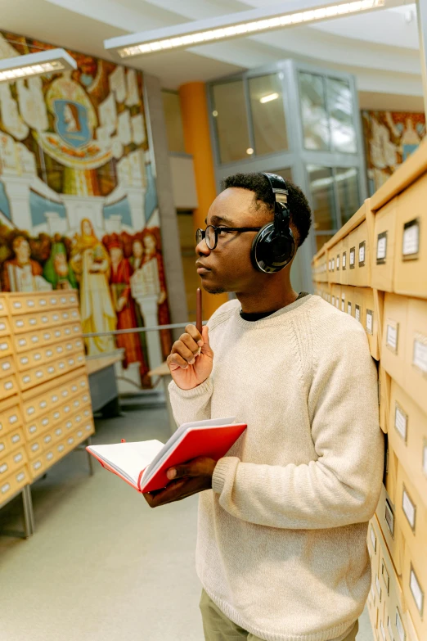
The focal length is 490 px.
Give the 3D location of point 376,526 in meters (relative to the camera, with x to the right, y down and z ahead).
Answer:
(0.52, 0.65, 1.54)

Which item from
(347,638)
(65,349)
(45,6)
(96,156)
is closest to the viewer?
(347,638)

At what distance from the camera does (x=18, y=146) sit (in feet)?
23.7

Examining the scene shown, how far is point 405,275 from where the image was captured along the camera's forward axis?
2.54 feet

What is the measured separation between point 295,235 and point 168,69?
9.24 m

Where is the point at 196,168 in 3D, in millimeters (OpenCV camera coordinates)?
(-355, -3222, 10344)

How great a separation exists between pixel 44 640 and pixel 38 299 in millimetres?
2358

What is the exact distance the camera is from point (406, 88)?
39.7 ft

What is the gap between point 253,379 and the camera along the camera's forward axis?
1.18 m

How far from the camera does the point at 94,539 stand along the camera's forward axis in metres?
3.50

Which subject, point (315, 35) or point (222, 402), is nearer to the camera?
point (222, 402)

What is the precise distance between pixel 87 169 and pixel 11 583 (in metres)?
6.69

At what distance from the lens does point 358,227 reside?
53.7 inches

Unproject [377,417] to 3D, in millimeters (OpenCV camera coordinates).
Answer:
(355, 209, 1058)

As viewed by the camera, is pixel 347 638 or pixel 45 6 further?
pixel 45 6

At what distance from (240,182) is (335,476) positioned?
0.74m

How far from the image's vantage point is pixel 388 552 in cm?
129

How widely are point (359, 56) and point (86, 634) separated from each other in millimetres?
11886

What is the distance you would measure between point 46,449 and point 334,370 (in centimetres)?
329

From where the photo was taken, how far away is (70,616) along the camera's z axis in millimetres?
2691

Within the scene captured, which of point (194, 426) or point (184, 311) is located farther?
point (184, 311)

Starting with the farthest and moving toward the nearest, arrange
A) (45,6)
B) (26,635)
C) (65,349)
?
(45,6) → (65,349) → (26,635)

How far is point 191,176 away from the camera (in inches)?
405
